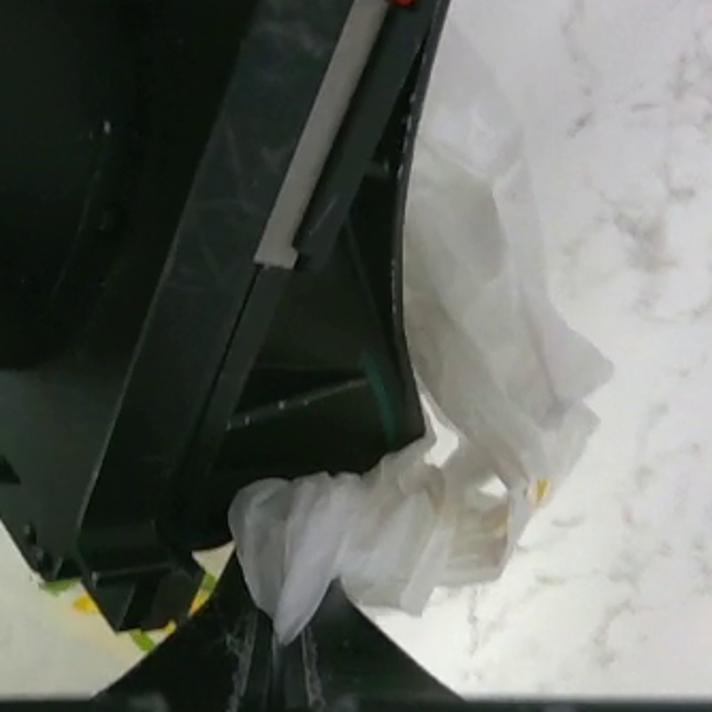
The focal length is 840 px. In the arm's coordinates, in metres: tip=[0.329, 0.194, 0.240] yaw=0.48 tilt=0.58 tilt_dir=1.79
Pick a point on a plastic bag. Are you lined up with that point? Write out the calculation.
Plastic bag: at (438, 514)
Spot straight below the gripper: (197, 321)
Offset right in the picture ~ 0.027 m
Offset up in the picture ~ 0.006 m (measured in the arm's xy plane; from this camera angle, the point appears below the landing spot)
Picture right, in the arm's axes = (cos(yaw), sin(yaw)) = (cos(0.48), sin(0.48)) = (0.887, 0.462)
Picture up, in the arm's axes = (-sin(yaw), cos(yaw)) = (-0.462, 0.887)
Move = offset right * picture right + offset up * picture up = 0.027 * (0.887, 0.462) + 0.006 * (-0.462, 0.887) = (0.021, 0.018) m
Goal = tip + move = (0.329, 0.194) + (0.021, 0.018) = (0.350, 0.212) m
Distance to move = sqrt(0.021**2 + 0.018**2) = 0.028 m
Lined up (within 0.02 m)? 0.028 >= 0.02, so no
